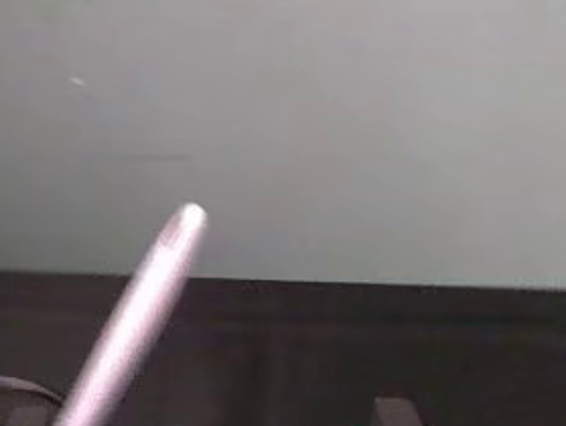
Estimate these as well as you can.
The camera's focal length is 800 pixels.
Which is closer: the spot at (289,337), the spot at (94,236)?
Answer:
The spot at (289,337)
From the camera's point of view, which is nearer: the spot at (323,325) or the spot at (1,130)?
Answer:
The spot at (323,325)
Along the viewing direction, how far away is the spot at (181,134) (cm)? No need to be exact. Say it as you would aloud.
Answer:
Eighty-two centimetres
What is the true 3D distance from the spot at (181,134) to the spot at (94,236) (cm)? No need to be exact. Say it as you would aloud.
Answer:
Seventeen centimetres
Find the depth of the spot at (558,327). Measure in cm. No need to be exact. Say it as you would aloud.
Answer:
Forty-five centimetres
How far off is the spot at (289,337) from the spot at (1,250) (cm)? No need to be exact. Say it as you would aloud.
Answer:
Fifty-eight centimetres
